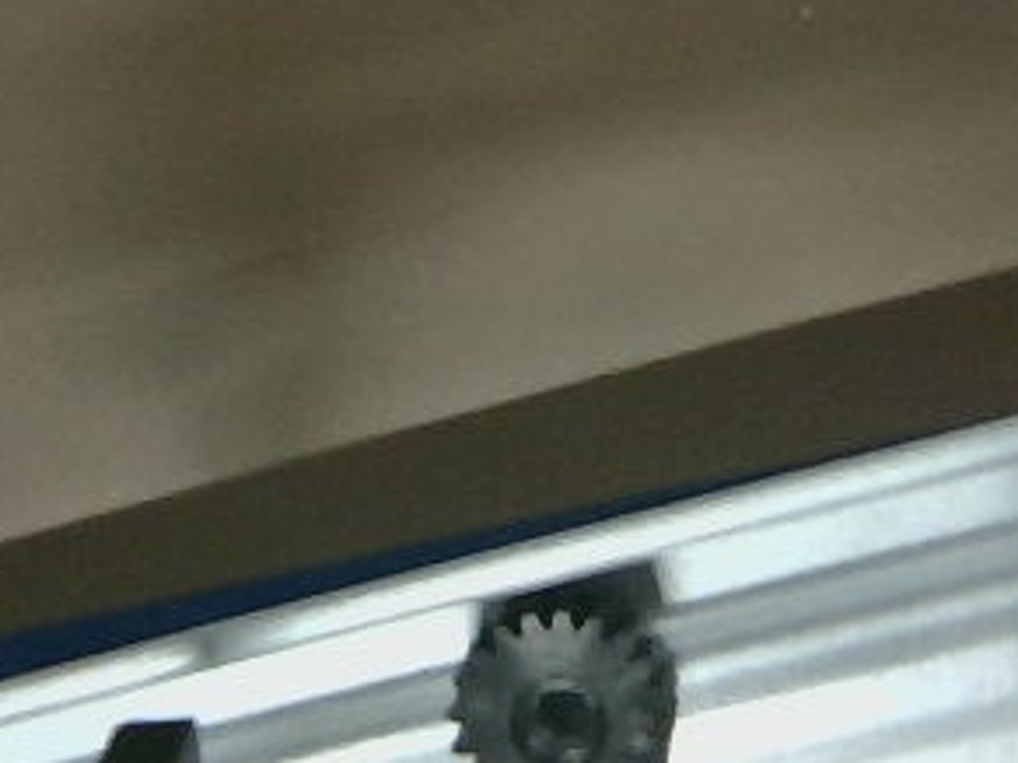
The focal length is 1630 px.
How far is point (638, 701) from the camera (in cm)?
15.6
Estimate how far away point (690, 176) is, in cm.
16.0
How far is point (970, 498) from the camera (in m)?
0.161
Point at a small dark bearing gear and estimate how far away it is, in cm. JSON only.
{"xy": [564, 698], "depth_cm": 15.8}
